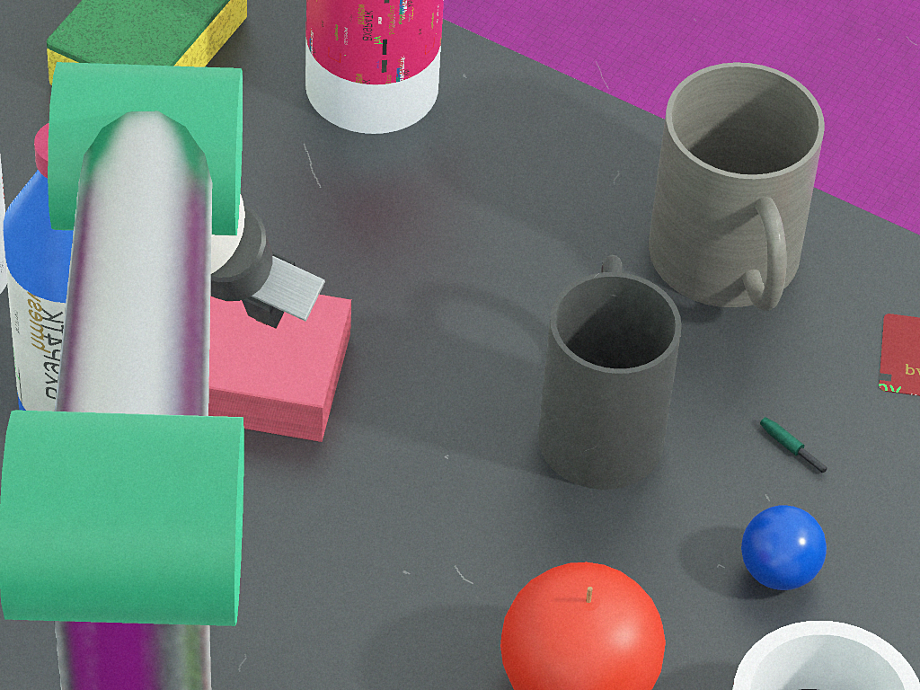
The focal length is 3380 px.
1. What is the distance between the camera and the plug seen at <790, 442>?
1.77 metres
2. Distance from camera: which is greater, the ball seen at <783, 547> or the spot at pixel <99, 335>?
the ball seen at <783, 547>
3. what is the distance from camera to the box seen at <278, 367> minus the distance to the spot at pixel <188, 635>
0.67 metres
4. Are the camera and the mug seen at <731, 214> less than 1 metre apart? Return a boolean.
false
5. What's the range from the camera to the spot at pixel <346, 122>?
1.90 metres
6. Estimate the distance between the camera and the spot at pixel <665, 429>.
1.75 metres
